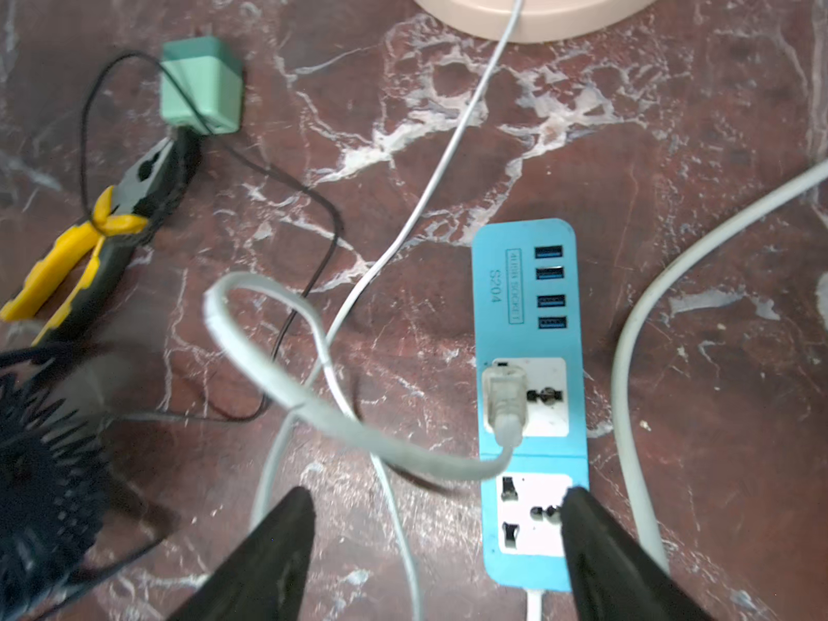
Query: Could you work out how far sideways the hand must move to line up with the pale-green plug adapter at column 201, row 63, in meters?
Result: It comes to 0.146 m to the left.
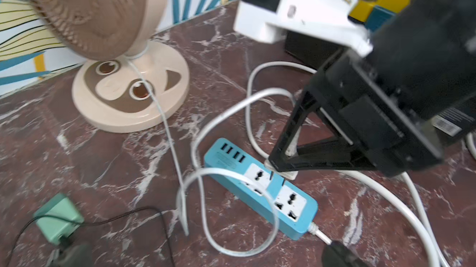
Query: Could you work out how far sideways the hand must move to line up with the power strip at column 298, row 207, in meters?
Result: It comes to 0.119 m to the right.
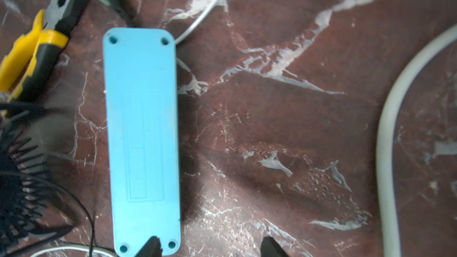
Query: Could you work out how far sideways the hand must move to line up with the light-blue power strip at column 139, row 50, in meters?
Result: It comes to 0.054 m to the left.
